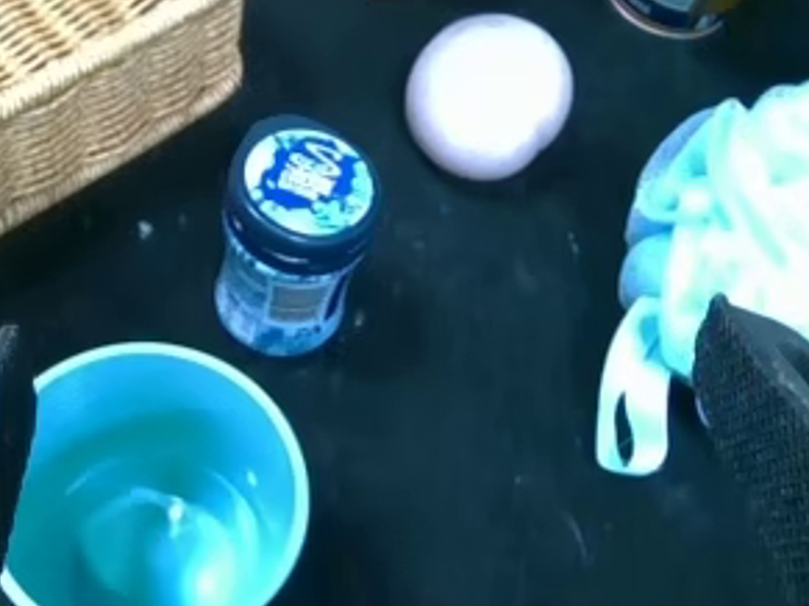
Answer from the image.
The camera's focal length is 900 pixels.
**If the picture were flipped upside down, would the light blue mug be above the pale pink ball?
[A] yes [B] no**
A

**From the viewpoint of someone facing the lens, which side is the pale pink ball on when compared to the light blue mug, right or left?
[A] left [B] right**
A

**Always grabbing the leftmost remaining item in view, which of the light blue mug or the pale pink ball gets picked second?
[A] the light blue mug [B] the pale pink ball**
B

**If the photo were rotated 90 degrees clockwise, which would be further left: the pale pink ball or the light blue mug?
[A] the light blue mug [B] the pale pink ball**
A

